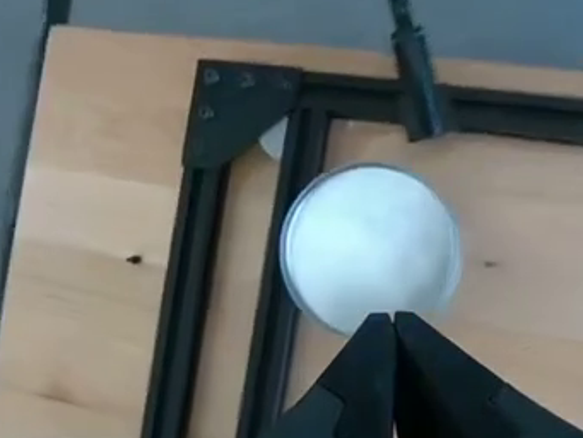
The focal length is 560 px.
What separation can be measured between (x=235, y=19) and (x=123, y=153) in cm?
98.1

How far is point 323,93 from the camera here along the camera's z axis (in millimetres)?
298

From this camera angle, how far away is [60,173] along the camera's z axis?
14.24 inches

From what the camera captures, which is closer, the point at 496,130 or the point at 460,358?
the point at 460,358

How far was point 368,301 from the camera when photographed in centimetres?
20.5

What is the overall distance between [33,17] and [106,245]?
128.3cm

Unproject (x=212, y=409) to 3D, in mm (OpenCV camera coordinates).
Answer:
(-45, 110, 320)

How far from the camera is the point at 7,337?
0.36 metres

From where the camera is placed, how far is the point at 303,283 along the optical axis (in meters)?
0.21

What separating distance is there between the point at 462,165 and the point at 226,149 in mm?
127

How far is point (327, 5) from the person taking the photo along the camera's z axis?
3.892 ft

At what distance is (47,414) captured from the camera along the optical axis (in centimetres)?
35.2

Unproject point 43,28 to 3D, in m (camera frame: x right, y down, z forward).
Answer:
(-0.596, -0.460, 1.398)

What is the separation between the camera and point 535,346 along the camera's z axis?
0.899 feet

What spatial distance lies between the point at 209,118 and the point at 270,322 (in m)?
0.12

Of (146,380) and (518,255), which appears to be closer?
(518,255)

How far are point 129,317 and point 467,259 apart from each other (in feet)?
0.66

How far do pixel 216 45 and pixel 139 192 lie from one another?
0.10 metres

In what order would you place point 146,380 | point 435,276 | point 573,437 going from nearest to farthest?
point 573,437
point 435,276
point 146,380

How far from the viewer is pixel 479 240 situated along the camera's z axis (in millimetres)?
286

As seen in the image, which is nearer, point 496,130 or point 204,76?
point 496,130

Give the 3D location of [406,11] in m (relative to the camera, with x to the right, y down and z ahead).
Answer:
(0.058, -0.104, 0.277)

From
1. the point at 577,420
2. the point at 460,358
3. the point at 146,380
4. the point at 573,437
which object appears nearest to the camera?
the point at 573,437
